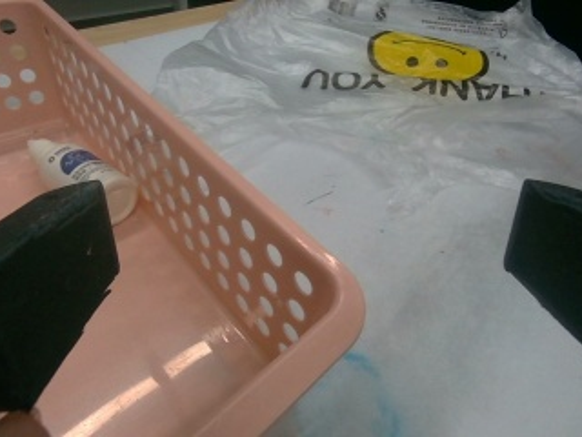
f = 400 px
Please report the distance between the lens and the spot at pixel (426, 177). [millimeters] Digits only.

289

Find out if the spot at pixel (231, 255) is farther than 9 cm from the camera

yes

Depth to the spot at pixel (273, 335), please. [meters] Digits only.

0.165

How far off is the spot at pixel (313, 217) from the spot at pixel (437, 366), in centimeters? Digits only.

11.1

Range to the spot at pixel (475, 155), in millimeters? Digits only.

314

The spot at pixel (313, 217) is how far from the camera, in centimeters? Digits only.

25.2

